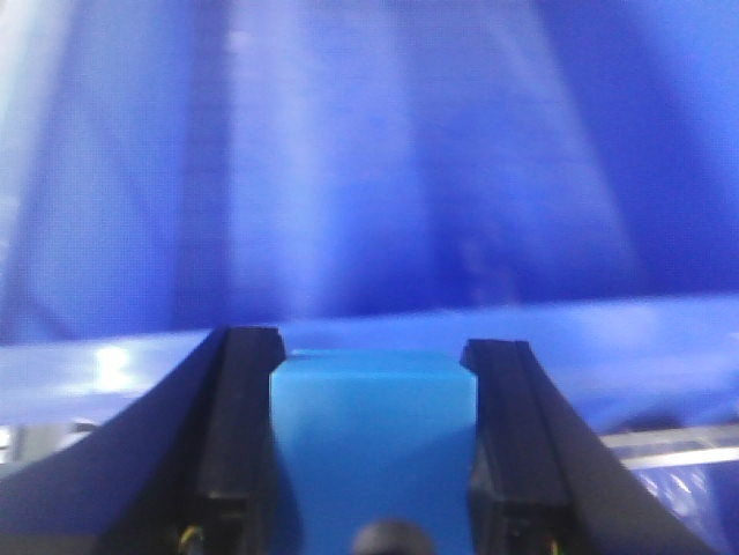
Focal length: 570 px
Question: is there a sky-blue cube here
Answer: yep

